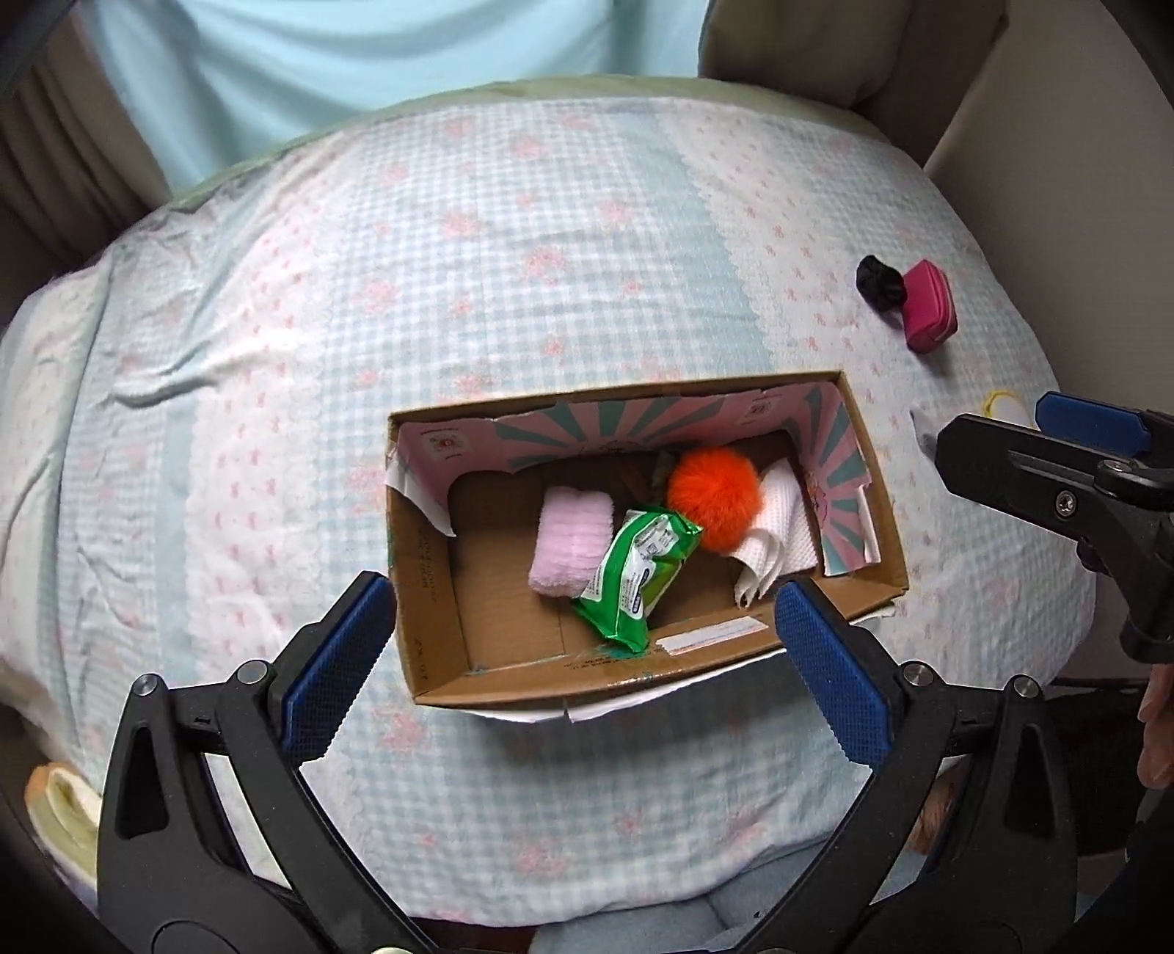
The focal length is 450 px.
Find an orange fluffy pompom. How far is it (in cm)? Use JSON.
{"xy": [715, 492], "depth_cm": 29.6}
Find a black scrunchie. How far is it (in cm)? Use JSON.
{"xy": [878, 282], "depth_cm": 40.6}
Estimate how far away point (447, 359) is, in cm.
38.7
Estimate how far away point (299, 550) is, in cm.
32.4
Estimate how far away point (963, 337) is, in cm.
43.1
